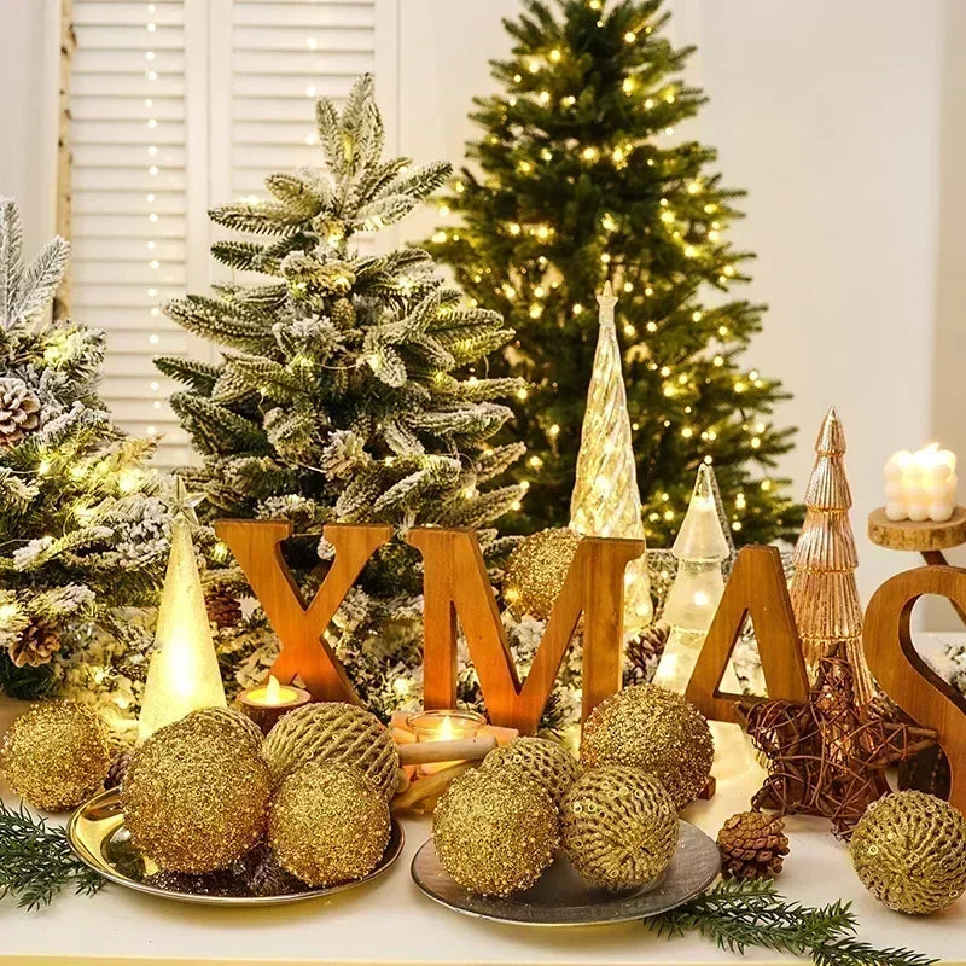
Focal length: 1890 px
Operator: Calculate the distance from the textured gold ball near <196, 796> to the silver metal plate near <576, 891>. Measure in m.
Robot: Estimated: 0.24 m.
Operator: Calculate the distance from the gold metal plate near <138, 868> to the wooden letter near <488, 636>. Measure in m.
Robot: Estimated: 0.30 m.
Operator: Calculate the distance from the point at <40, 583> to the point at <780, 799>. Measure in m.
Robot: Estimated: 0.55 m.
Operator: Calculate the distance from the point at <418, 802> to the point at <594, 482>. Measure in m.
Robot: Estimated: 0.38 m.
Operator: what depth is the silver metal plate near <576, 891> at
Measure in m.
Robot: Roughly 1.14 m from the viewpoint.
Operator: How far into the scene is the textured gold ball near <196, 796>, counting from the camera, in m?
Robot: About 1.12 m.
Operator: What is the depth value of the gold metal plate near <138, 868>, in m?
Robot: The depth is 1.16 m.
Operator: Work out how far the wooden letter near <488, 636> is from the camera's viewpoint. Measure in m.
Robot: Estimated at 1.33 m.
